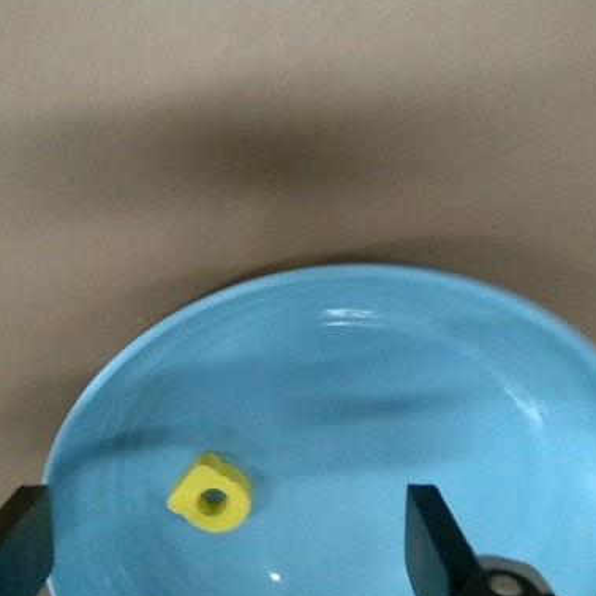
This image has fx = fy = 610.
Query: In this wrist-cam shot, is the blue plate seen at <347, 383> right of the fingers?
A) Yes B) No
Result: A) Yes
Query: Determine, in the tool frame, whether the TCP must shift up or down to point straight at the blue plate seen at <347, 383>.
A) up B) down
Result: A) up
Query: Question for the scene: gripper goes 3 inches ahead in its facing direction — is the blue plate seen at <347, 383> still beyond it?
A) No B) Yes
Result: A) No
